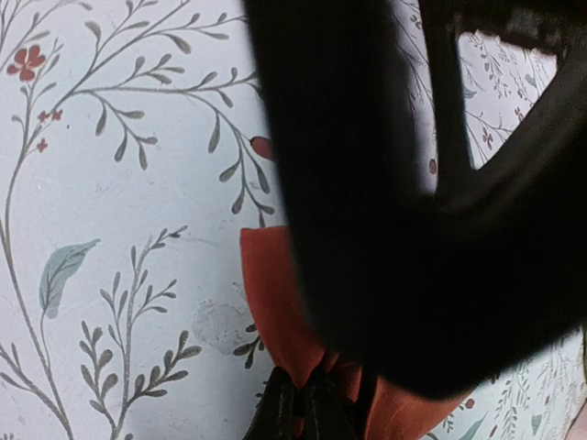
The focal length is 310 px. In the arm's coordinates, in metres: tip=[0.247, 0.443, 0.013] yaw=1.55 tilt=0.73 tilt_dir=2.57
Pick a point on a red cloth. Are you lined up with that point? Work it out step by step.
Red cloth: at (400, 416)
Going straight down, the gripper lands at: (299, 377)
Error right in the image ≈ 0.042 m
Error up in the image ≈ -0.026 m
Image right, in the arm's axes = (cos(yaw), sin(yaw)) = (cos(1.55), sin(1.55)) = (0.021, 1.000)
Image up, in the arm's axes = (-sin(yaw), cos(yaw)) = (-1.000, 0.021)
Move = error right × image right + error up × image up = 0.042 × (0.021, 1.000) + (-0.026) × (-1.000, 0.021) = (0.027, 0.041) m
Goal = tip + move = (0.247, 0.443) + (0.027, 0.041) = (0.274, 0.484) m
Distance to move = √(0.027² + 0.041²) = 0.049 m
Lined up (within 0.02 m)? 0.049 ≥ 0.02, so no
